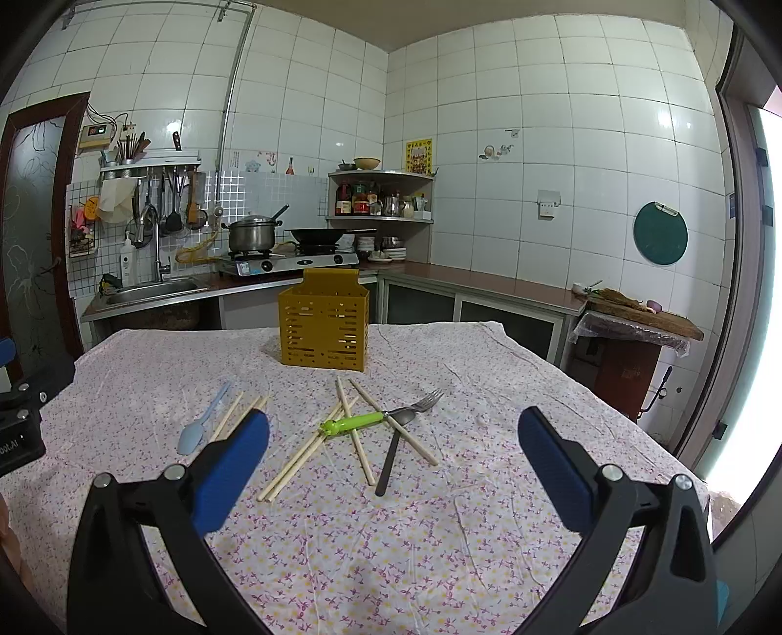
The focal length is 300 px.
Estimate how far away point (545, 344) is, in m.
1.149
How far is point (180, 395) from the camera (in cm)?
37.5
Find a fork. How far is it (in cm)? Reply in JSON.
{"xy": [330, 428], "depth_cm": 33.0}
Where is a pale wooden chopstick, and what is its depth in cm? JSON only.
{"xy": [237, 400], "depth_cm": 38.8}
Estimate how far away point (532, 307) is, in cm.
114.2
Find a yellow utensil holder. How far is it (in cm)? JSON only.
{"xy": [324, 314], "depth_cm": 49.4}
